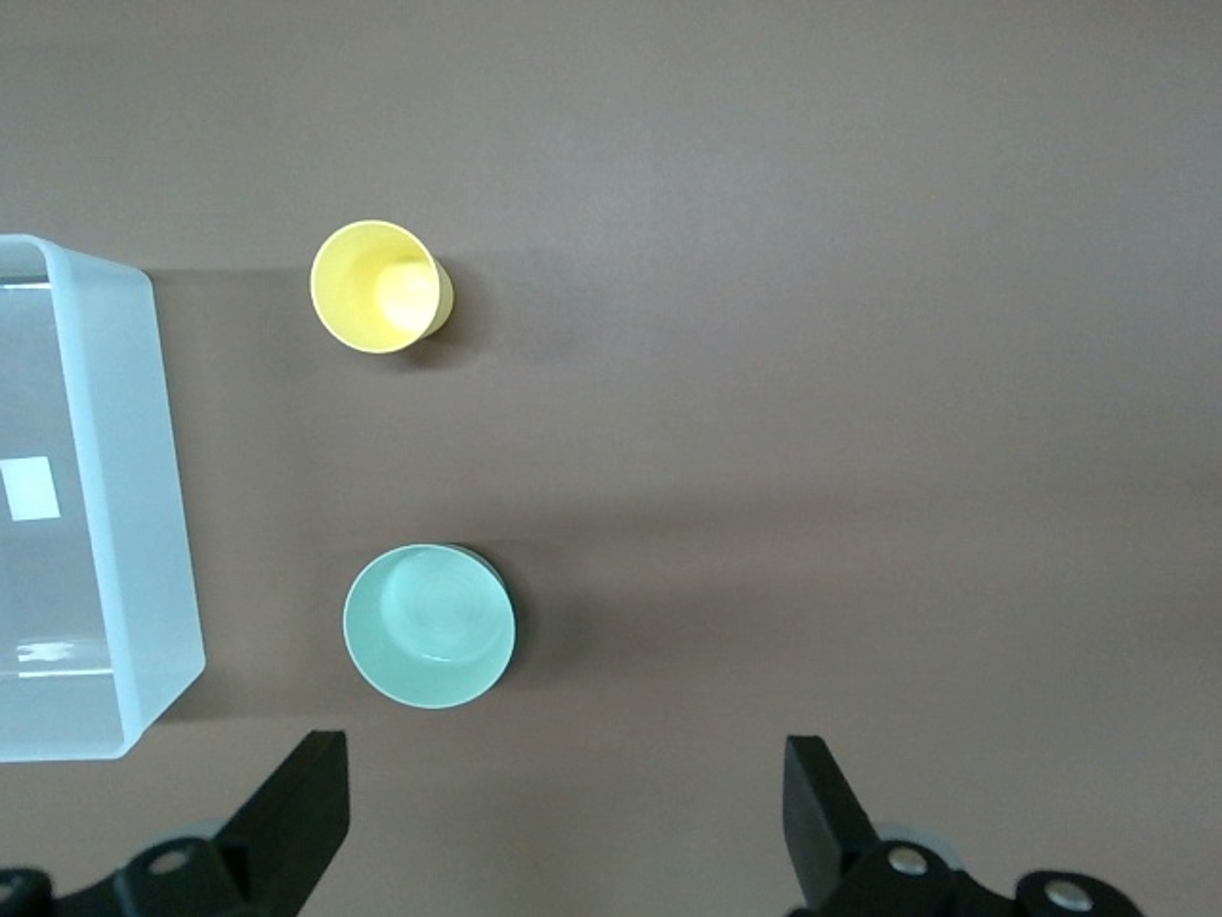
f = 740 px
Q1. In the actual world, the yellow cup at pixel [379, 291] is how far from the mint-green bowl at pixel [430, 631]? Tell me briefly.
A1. Approximately 256 mm.

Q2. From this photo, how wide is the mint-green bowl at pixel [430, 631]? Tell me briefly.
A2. About 123 mm across.

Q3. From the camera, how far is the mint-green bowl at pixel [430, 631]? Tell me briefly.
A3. About 568 mm from the camera.

